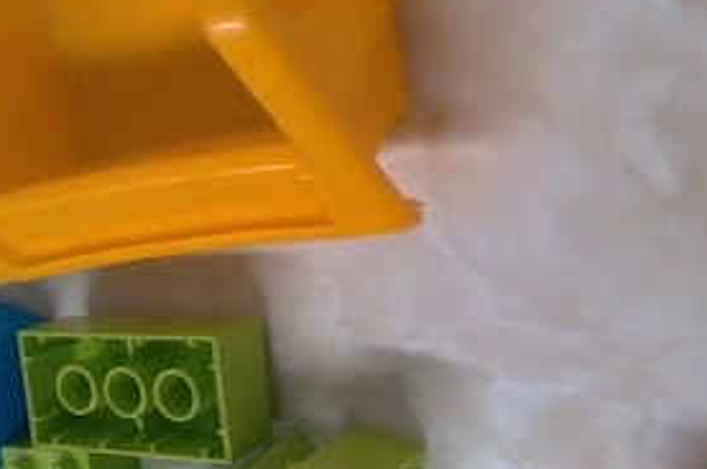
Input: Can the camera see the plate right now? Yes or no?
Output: no
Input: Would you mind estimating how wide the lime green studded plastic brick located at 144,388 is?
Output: About 34 millimeters.
